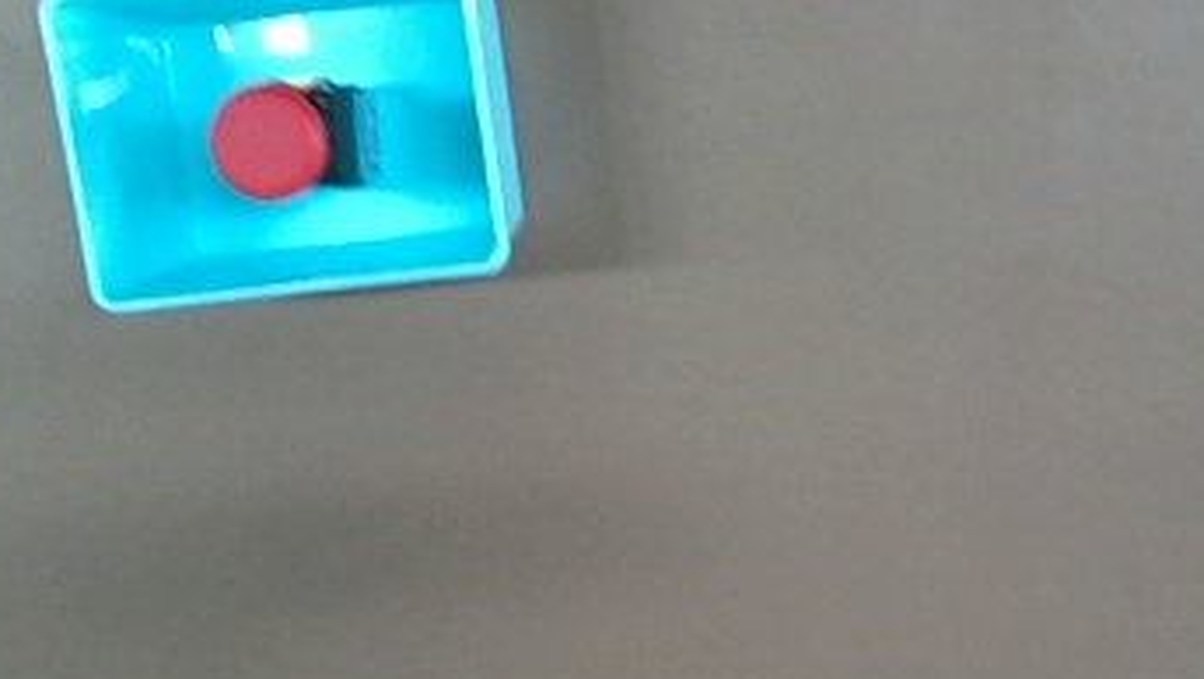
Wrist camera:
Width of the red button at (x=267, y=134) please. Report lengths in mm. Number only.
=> 37
